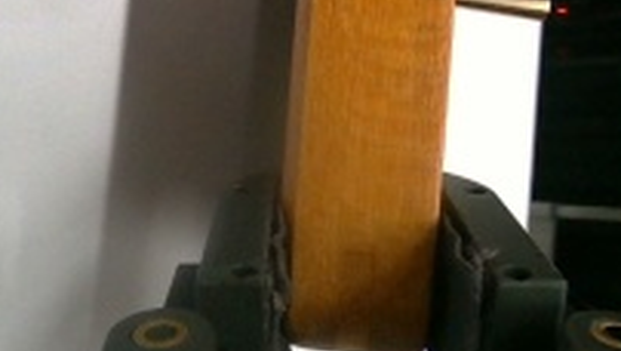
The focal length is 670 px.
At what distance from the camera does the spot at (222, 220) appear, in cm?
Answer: Approximately 9.4 centimetres.
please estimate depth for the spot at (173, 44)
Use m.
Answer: Approximately 0.148 metres.
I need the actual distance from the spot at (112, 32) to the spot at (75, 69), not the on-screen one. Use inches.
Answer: Approximately 0.5 inches.
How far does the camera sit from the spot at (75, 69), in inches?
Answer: Approximately 4.9 inches.
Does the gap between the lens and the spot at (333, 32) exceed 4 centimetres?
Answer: Yes.
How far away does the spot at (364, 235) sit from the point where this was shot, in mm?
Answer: Approximately 93 millimetres.
